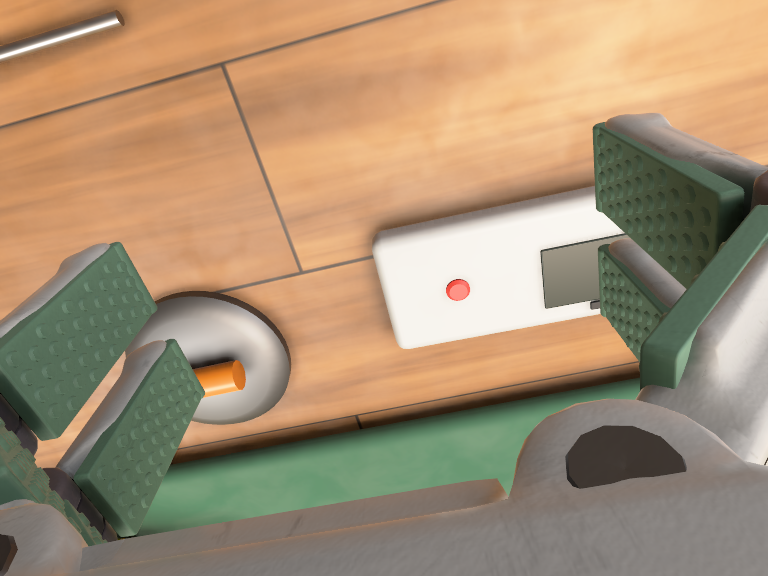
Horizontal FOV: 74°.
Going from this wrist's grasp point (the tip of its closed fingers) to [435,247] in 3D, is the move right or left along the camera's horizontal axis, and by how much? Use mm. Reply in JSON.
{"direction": "right", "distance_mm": 36}

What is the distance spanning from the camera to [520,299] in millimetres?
340

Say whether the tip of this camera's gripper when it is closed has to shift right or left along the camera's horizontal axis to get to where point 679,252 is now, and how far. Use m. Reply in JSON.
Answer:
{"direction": "right", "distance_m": 0.053}

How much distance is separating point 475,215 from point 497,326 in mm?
81

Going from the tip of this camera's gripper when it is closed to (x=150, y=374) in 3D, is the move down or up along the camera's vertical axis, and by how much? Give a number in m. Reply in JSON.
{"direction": "down", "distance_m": 0.024}

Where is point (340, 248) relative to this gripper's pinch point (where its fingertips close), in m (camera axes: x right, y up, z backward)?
(-0.026, 0.024, -0.218)

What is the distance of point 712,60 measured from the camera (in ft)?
0.945

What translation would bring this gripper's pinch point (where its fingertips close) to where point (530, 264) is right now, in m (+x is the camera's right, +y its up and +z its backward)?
(0.098, 0.012, -0.197)

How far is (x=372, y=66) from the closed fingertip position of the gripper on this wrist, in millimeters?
203

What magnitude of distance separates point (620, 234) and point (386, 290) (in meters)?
0.151

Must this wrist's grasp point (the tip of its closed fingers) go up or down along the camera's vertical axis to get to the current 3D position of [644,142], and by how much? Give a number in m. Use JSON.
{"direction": "up", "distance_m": 0.024}

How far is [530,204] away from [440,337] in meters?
0.109

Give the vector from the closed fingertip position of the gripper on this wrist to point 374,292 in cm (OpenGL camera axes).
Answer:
(-0.3, -0.6, -23.6)

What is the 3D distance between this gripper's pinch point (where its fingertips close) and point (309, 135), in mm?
206

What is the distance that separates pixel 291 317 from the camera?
0.375 metres

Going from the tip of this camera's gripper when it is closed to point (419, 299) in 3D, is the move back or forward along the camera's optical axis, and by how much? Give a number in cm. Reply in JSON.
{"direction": "forward", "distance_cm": 21.0}

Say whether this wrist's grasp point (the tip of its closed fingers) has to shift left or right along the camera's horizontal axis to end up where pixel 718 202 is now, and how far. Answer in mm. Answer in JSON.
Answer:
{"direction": "right", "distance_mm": 50}

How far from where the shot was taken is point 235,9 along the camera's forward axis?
275 millimetres

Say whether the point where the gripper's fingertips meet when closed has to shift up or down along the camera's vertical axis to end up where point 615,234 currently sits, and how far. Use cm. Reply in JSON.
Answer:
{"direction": "up", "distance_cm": 3.1}

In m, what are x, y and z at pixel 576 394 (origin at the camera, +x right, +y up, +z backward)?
(0.149, -0.082, -0.391)
